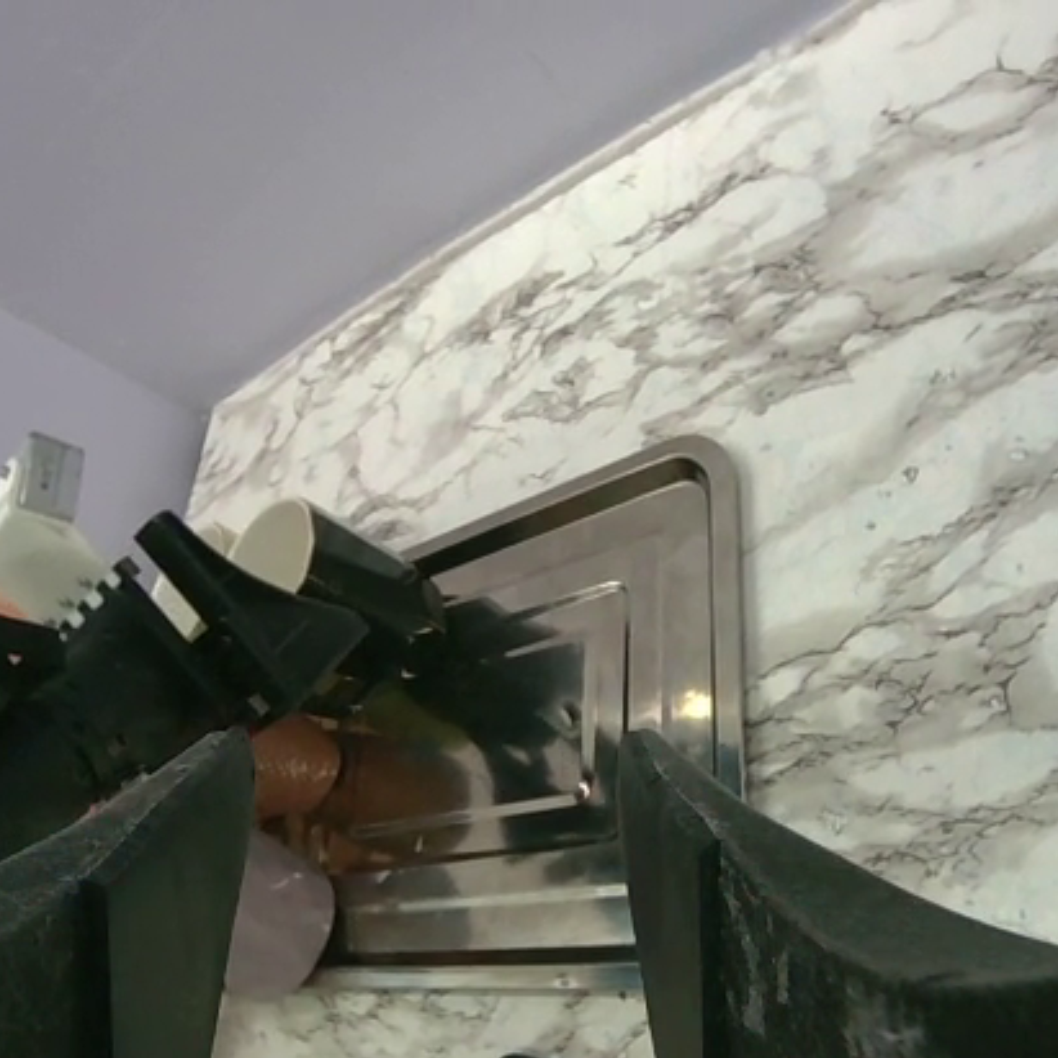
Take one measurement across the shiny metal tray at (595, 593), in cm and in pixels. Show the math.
Physical size ≈ 25.2 cm
Edges: (527, 988), (535, 501)
Size in the image = √((535 - 527)² + (988 - 501)²) = 487 px
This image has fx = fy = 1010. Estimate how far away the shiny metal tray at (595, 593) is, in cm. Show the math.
Distance = focal length × physical size / size in the image = 1010 × 25.2 / 487 = 52.3 cm
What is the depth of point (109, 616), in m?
0.403
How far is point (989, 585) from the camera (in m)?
0.373
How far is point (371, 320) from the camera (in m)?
0.795
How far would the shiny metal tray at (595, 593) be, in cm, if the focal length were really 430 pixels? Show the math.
Distance = focal length × physical size / size in the image = 430 × 25.2 / 487 = 22.3 cm
